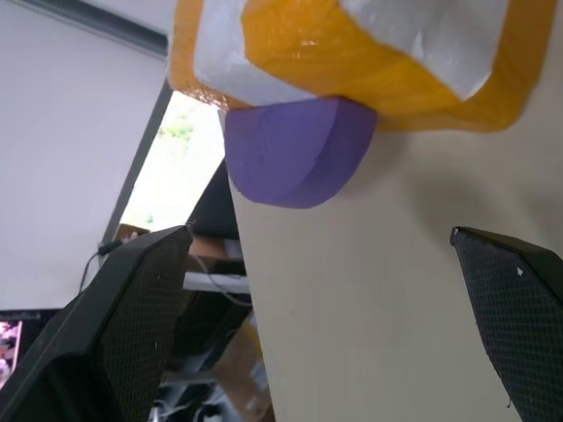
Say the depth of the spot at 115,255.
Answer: 2.9 in
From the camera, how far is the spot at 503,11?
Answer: 5.1 in
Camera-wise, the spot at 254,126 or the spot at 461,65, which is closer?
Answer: the spot at 461,65
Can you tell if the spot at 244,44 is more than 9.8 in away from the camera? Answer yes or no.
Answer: no
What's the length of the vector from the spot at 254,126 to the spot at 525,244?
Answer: 6.1 in
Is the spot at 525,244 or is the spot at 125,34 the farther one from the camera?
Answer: the spot at 125,34
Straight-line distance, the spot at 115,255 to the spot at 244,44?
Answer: 4.1 in
